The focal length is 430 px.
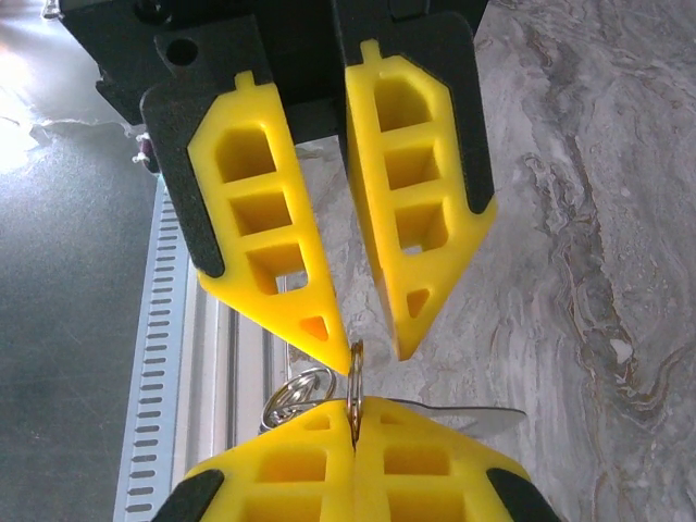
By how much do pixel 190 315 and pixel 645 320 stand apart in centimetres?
41.1

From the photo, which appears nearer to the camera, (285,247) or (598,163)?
(285,247)

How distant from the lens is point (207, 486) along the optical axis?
0.060m

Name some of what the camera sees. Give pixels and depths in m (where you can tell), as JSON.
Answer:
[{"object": "flat silvery key", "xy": [479, 415], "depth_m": 0.343}, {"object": "keyring", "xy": [356, 369]}, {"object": "small wire ring", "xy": [299, 395]}]

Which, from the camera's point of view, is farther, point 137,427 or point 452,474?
point 137,427

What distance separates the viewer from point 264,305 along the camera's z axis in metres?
0.088

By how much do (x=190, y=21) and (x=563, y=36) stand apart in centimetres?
63.1

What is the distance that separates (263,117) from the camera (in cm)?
8.4

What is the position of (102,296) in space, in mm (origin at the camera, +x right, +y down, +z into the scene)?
(-226, 32, 386)

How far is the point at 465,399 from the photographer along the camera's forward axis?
349mm

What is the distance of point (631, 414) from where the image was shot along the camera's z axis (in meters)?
0.345

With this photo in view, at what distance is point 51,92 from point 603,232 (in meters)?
0.636

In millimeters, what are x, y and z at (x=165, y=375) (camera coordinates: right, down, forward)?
(-154, 96, 354)

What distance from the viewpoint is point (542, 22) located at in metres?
0.579

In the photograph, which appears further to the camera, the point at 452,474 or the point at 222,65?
the point at 222,65

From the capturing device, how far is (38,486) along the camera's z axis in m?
0.315

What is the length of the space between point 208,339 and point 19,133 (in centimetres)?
33.9

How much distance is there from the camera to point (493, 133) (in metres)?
0.484
